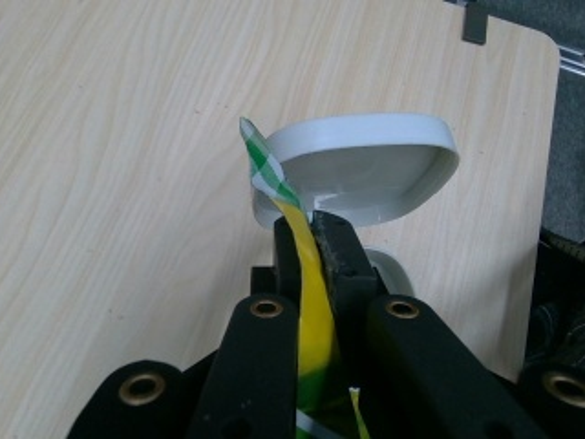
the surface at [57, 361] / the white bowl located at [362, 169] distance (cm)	23.7
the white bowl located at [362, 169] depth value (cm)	15.0
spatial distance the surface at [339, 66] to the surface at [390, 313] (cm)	31.8
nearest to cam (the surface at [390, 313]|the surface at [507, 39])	surface at [390, 313]
